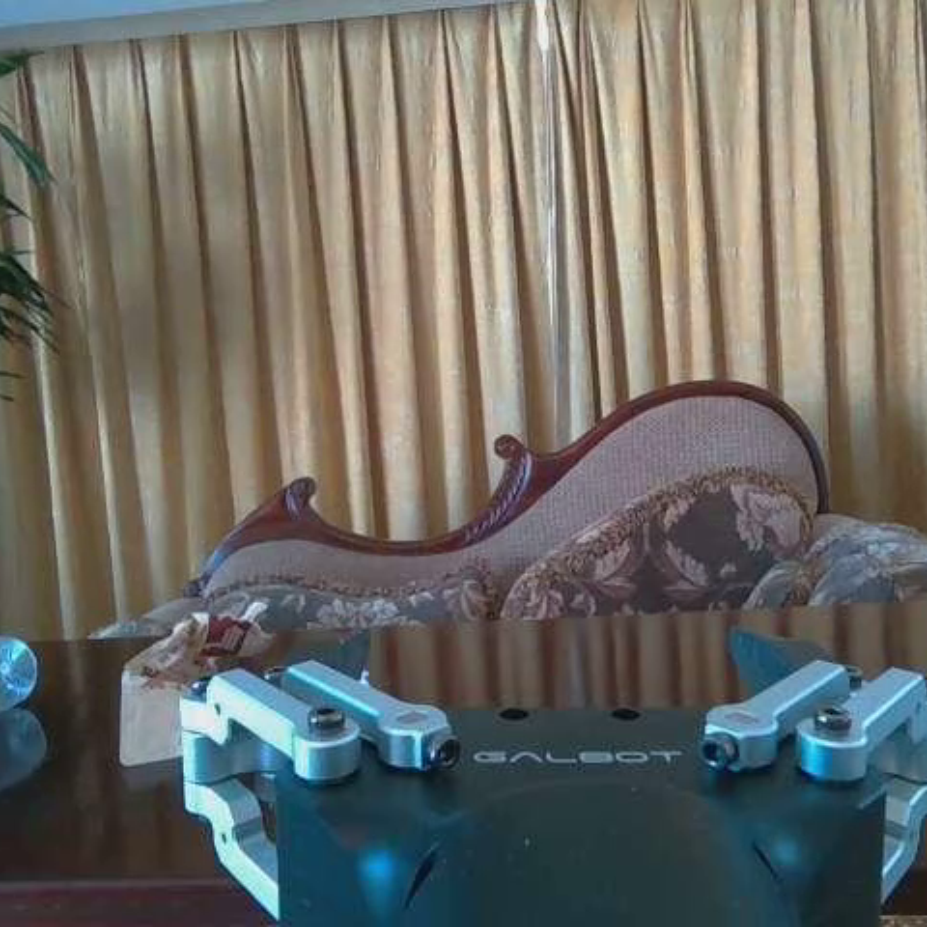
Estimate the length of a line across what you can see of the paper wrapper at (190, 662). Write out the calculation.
True size: about 12.2 cm
Edges: (120, 749), (229, 616)
Apparent size = sqrt((229 - 120)^2 + (749 - 616)^2) = 172 px
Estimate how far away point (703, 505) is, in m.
1.70
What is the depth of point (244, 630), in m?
0.61
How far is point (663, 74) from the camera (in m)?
2.46
